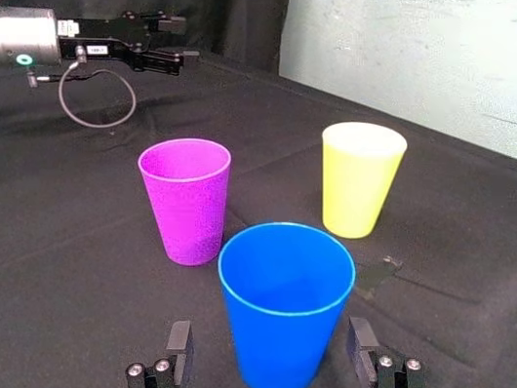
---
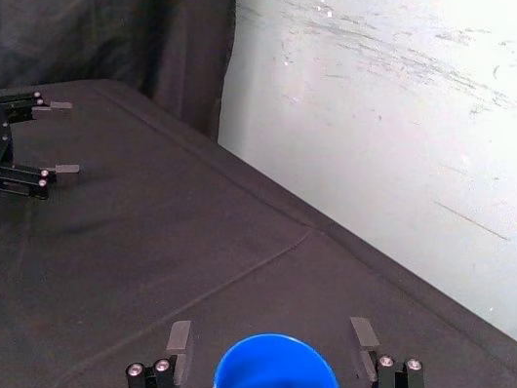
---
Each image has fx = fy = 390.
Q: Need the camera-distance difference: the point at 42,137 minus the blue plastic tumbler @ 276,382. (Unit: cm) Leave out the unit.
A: 31.8
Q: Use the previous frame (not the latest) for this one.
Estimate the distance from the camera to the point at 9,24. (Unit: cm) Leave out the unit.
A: 37.6
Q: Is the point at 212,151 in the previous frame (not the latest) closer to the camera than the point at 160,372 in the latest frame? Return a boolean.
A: false
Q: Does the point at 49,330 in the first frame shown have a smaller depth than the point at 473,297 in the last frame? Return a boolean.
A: true
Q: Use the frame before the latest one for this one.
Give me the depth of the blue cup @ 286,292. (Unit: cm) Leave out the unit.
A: 22.8
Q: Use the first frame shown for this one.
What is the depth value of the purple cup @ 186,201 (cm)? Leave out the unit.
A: 25.0
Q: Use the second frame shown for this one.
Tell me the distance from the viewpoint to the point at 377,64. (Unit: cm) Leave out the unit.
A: 66.5
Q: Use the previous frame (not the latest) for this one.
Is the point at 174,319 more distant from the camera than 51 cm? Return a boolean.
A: false
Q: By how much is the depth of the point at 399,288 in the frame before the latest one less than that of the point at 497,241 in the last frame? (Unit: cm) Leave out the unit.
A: 31.1
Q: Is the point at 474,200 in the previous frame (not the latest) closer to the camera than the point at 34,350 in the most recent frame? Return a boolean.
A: false
